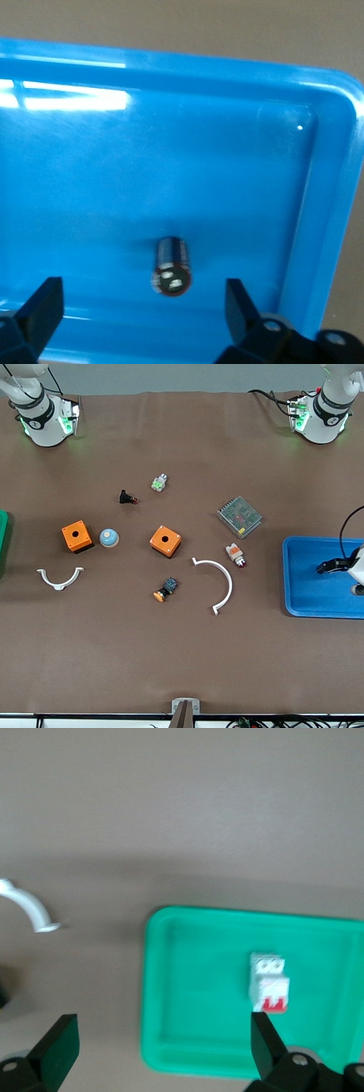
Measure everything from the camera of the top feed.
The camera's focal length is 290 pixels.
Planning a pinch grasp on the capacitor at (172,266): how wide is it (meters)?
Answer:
0.026
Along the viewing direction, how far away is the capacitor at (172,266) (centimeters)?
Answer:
21.9
